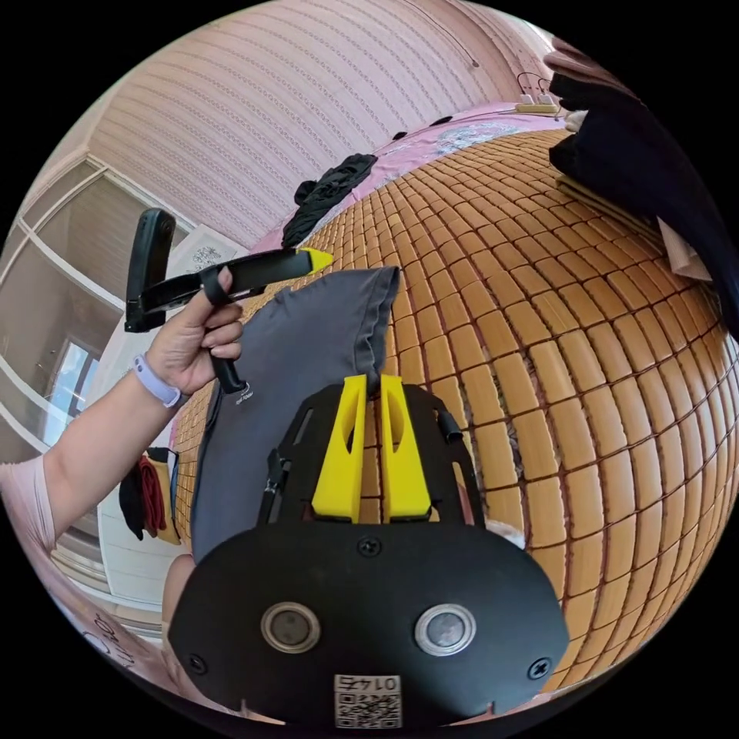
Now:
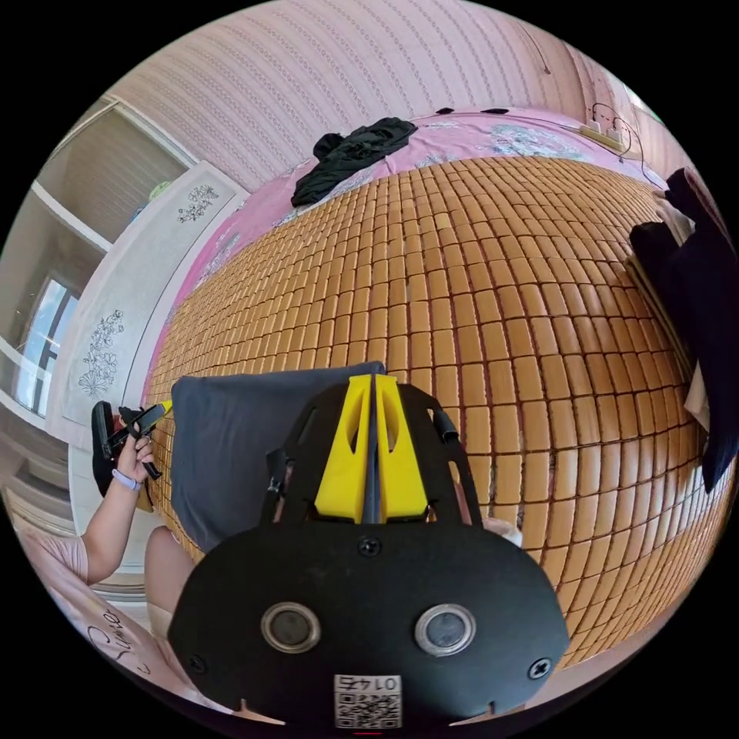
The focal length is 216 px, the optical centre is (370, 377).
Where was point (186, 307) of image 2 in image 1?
hidden
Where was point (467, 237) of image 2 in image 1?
[413, 223]
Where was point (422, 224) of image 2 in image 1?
[378, 227]
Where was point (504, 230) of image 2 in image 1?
[442, 206]
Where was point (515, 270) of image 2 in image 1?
[452, 229]
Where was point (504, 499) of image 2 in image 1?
[483, 415]
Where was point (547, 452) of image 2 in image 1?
[517, 354]
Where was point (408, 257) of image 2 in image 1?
[369, 254]
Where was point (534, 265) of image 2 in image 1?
[469, 219]
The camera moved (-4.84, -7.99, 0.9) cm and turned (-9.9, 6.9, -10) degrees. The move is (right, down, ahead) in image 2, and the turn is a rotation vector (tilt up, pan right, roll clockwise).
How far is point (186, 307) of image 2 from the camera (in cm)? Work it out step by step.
Match in image 1: hidden, so can't triangulate
Depth ~ 68.3 cm
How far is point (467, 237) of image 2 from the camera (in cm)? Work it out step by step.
Match in image 1: (413, 223)
Lens distortion: too large to triangulate
Depth ~ 22.3 cm
